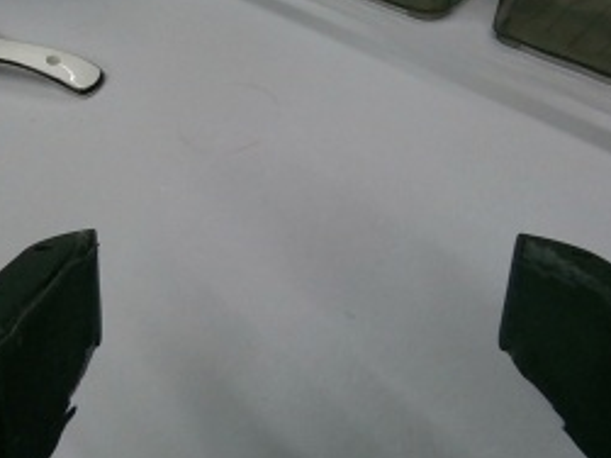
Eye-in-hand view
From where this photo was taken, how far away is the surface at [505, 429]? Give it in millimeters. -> 126 mm.
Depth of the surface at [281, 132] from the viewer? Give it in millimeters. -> 190 mm.
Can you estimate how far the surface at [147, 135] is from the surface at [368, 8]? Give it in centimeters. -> 11.3 cm.
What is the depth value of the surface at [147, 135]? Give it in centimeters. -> 19.5 cm.
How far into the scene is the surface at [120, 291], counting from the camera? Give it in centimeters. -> 15.4 cm.
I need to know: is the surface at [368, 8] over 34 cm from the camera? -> No.
